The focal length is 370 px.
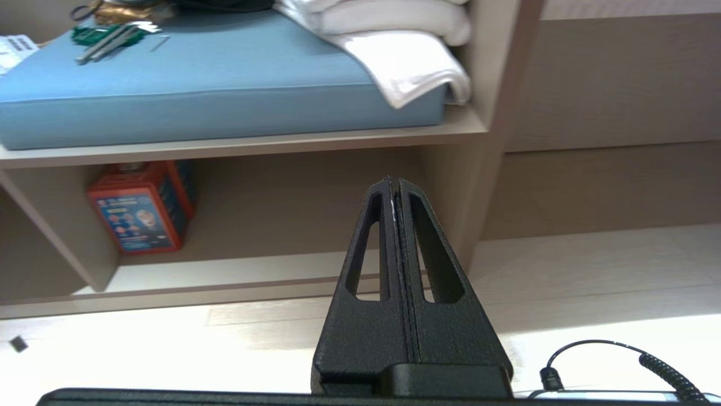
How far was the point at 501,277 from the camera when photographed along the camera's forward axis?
35.63 inches

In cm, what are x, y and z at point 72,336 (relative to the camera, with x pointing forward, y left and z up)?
(79.2, 63.7, -29.0)

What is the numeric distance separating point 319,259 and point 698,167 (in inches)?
50.08

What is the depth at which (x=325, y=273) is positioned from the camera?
2.716 ft

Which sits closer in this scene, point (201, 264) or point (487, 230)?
point (201, 264)

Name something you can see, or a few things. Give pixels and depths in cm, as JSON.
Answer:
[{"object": "shoe shelf", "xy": [270, 209], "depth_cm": 97.7}]

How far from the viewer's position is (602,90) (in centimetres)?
114.4

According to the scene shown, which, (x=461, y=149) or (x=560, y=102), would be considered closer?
(x=461, y=149)

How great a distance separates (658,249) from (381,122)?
86.7cm

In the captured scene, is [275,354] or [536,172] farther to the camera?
[536,172]

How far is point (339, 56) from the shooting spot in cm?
59.5

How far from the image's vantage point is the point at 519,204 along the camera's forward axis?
1.089 meters

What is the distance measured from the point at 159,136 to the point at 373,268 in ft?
1.607

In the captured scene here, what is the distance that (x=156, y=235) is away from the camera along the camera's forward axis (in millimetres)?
835

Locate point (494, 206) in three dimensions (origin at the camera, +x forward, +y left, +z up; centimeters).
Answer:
(108.3, -38.8, -0.7)

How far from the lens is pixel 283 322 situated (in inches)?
32.30

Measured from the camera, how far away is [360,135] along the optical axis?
1.963ft

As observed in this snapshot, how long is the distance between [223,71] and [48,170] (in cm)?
39.4
